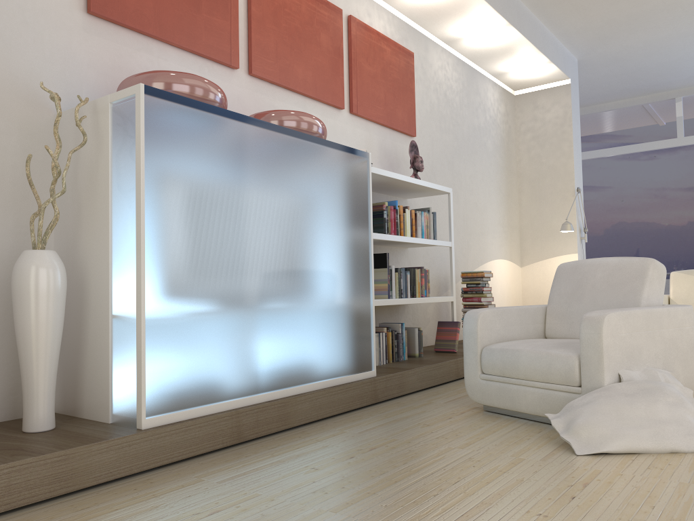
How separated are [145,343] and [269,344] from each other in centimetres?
71

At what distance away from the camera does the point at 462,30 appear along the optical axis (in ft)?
19.4

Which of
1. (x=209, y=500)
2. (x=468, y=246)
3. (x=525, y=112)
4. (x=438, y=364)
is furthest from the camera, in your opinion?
(x=525, y=112)

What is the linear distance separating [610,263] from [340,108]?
2.31m

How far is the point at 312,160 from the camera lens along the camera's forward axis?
3.31m

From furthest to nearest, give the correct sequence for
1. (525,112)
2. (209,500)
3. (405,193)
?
(525,112) > (405,193) > (209,500)

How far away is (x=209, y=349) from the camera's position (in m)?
2.67

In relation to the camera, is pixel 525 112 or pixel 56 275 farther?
pixel 525 112

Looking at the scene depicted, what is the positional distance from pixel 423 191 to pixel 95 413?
10.7 feet

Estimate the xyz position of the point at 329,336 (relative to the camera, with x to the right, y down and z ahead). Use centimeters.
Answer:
(-10, 42, 336)

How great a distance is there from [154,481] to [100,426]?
1.28ft

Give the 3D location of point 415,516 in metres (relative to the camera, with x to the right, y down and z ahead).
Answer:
(0.21, 0.79, 1.84)

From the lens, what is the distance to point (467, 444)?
2690 mm

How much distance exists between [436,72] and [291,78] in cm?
235

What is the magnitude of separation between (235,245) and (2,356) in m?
1.11

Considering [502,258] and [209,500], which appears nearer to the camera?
[209,500]

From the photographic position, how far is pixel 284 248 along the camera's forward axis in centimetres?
310

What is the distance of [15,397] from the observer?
2.65 m

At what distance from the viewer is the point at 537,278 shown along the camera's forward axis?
756cm

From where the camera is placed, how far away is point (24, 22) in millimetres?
2758

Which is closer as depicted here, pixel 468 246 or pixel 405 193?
pixel 405 193

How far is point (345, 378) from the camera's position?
11.4 feet

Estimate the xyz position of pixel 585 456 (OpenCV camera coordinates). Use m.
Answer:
(0.97, 0.80, 2.46)
